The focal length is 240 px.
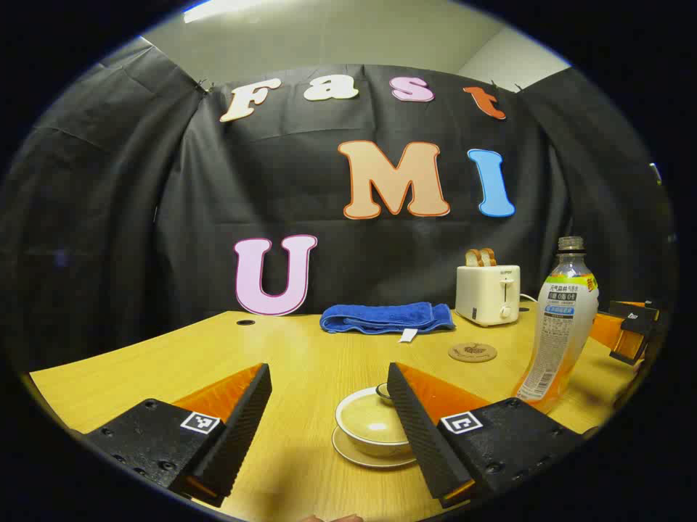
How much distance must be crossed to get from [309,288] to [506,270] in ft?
1.866

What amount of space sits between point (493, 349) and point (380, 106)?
94.1 centimetres

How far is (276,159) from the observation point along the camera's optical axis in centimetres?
74.1

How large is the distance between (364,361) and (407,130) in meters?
0.832

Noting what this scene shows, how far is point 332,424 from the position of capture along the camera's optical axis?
17.5cm

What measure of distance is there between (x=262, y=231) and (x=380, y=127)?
23.71 inches

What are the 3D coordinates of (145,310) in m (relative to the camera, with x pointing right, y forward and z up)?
(-0.700, 0.561, -0.196)

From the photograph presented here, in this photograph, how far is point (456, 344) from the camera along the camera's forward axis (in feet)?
1.282

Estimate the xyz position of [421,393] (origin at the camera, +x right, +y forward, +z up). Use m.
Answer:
(0.041, 0.101, -0.079)

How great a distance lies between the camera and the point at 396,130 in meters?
0.706

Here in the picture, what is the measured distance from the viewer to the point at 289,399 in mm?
223

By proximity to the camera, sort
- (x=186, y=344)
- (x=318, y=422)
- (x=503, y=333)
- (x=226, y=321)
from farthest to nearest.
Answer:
(x=226, y=321)
(x=503, y=333)
(x=186, y=344)
(x=318, y=422)

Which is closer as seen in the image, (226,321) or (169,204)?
(226,321)

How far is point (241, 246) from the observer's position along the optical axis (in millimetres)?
749

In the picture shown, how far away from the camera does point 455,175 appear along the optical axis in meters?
0.706

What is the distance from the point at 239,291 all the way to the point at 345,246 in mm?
403

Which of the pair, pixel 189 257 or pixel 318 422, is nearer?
pixel 318 422

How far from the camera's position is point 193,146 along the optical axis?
71.5cm

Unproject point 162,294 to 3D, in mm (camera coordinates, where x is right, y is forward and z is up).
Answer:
(-670, 639, -138)

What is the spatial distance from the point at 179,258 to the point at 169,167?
1.447ft

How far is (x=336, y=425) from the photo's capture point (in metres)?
0.174

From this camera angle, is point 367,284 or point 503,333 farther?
point 367,284

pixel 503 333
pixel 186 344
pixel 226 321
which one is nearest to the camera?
pixel 186 344
